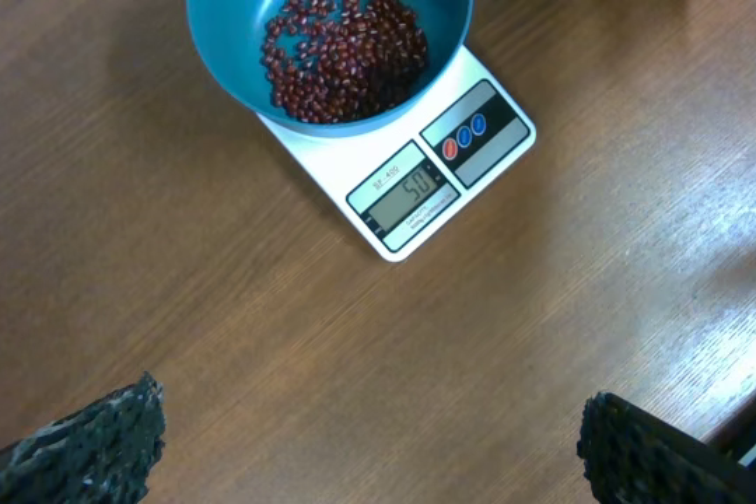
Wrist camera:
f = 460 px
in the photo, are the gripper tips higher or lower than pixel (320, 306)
lower

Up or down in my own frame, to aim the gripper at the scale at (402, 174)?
down

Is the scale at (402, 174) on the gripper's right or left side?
right

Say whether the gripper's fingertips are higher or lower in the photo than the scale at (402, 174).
lower

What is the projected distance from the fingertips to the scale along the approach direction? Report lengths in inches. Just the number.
10.1

